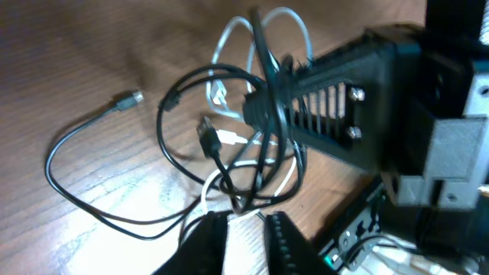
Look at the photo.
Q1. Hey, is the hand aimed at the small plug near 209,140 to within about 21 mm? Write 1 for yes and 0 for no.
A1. 0

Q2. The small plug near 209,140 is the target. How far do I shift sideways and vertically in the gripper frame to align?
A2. To center the small plug near 209,140 on the tool axis, the gripper moves 0.033 m left and 0.031 m down.

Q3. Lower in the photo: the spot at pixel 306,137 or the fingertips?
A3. In the photo, the fingertips appear lower than the spot at pixel 306,137.

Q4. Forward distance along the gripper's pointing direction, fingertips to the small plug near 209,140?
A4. The approach depth from the fingertips to the small plug near 209,140 is about 0.134 m.

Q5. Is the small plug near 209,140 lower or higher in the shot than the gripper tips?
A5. The small plug near 209,140 is higher in the shot.

